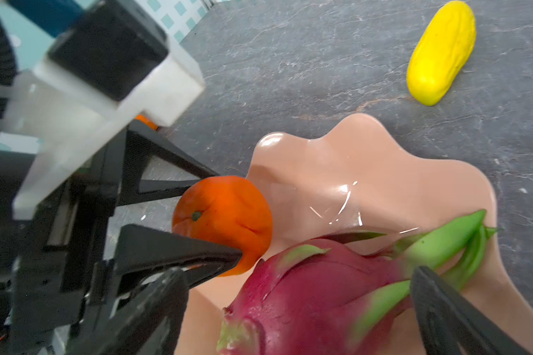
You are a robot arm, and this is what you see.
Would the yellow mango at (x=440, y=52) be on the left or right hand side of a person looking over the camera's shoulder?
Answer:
right
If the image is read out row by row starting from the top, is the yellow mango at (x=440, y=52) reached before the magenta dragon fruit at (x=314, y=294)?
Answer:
yes
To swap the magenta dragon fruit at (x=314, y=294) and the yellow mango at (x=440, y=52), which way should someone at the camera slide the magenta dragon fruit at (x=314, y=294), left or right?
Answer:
right
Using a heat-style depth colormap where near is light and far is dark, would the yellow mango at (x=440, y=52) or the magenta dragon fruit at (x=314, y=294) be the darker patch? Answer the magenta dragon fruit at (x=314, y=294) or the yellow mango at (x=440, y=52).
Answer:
the yellow mango
